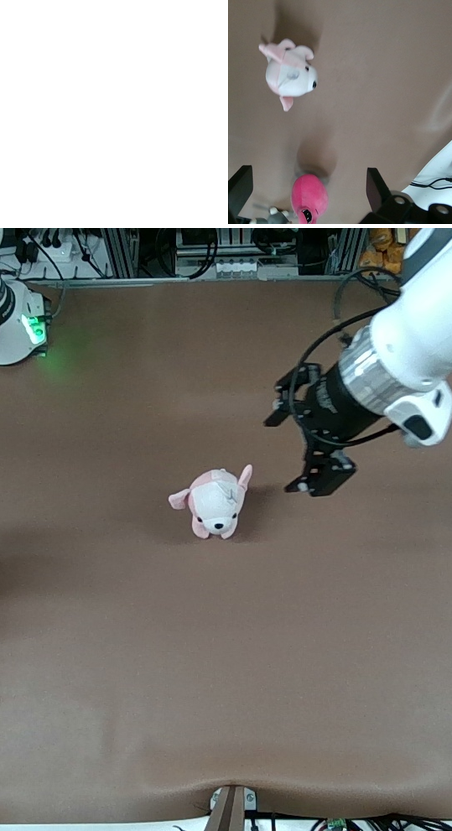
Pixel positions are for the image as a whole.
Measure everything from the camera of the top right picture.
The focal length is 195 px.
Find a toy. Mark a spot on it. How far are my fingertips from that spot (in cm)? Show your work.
Where the fingertips would meet: at (309, 179), depth ~ 16.4 cm
Toy: at (309, 198), depth ~ 69.1 cm
Ahead = object depth - fingertip depth = 69.1 - 16.4 = 52.7 cm
Right of the fingertips ~ -3.3 cm
Down from the fingertips ~ 26.8 cm
Distance = sqrt(ahead**2 + right**2 + down**2) = sqrt(52.7**2 + (-3.3)**2 + 26.8**2) = 59.2 cm
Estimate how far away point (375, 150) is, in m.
0.716
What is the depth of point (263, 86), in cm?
60.5
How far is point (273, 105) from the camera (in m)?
0.645
